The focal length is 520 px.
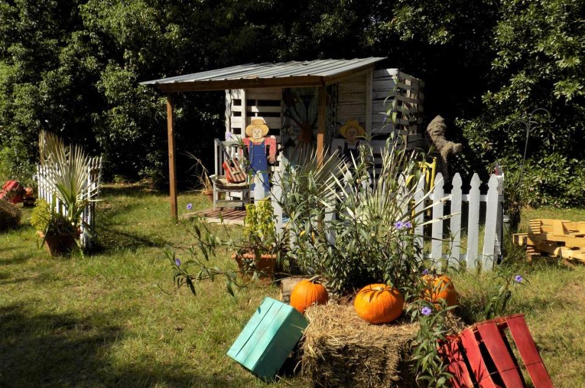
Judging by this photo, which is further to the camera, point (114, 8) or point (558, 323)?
point (114, 8)

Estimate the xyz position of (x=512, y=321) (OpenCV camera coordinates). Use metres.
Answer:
(1.23, 0.71, 2.90)

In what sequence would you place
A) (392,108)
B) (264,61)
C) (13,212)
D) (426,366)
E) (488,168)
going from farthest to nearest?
1. (264,61)
2. (488,168)
3. (13,212)
4. (392,108)
5. (426,366)

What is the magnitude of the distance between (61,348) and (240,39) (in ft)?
28.0

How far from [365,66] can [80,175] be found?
4577 mm

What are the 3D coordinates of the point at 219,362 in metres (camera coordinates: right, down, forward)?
(-0.49, 1.12, 3.45)

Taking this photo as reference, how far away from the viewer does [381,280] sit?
11.7 ft

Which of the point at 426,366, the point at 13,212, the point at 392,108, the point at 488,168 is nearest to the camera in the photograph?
the point at 426,366

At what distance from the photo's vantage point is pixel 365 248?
3.51 meters

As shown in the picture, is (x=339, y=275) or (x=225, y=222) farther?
(x=225, y=222)

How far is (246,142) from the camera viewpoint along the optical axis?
9008mm

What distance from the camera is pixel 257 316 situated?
3.28 meters

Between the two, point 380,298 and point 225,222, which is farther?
point 225,222

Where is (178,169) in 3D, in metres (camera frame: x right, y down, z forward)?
(-2.80, -0.61, 12.70)

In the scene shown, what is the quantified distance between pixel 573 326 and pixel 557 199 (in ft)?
20.0

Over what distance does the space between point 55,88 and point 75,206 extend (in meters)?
6.37

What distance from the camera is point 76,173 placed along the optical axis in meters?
5.90

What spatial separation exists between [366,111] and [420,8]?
8.94ft

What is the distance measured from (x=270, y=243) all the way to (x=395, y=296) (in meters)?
1.33

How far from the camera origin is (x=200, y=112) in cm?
1199

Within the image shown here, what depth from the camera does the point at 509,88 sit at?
9.46 m

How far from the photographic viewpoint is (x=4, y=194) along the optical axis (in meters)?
9.08

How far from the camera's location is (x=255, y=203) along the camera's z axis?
504 centimetres
